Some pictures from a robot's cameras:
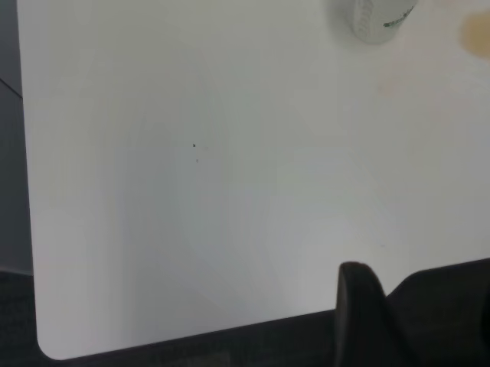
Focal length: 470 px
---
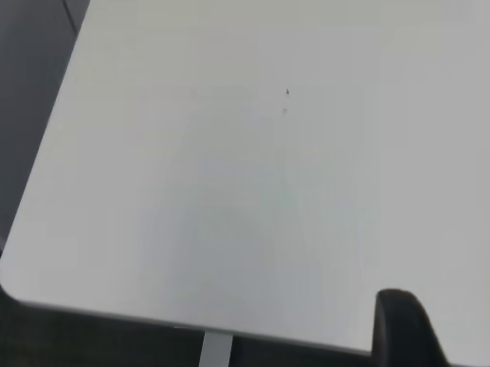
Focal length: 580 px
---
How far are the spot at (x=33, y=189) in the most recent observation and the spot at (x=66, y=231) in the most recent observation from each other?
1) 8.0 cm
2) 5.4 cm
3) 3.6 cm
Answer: 2
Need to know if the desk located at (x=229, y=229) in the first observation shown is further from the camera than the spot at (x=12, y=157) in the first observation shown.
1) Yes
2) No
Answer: 2
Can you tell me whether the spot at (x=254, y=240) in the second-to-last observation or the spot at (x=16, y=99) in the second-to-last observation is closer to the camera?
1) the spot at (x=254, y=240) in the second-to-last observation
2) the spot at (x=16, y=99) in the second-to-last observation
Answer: 1
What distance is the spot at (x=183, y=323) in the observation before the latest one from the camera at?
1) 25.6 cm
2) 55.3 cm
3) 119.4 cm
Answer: 2
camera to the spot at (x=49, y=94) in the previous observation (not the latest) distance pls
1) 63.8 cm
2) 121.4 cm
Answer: 1
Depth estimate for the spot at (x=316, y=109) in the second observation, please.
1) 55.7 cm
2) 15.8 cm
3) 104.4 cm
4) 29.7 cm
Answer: 1
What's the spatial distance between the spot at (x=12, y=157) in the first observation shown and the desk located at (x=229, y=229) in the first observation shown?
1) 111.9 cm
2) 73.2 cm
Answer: 2
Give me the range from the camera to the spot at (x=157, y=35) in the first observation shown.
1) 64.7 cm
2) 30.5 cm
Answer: 1
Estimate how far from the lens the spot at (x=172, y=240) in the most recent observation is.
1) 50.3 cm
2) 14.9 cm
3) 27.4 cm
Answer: 1
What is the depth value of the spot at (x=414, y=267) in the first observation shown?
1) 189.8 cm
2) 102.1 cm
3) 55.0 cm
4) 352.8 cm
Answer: 3
